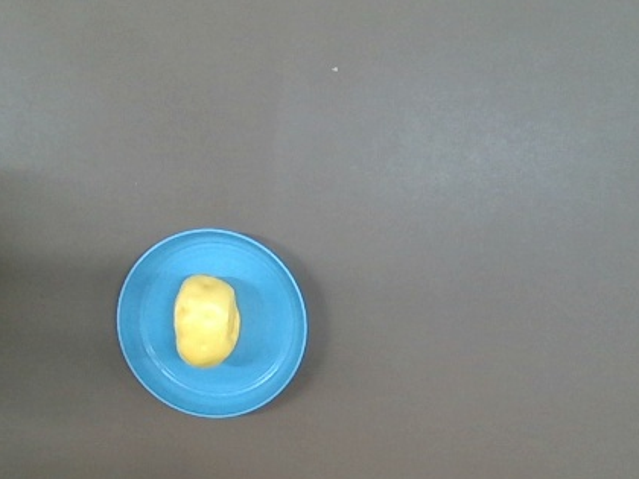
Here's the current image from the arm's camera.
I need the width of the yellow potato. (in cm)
~6.3cm

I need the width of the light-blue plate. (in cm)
~19.9cm

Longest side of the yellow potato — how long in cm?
~9.0cm

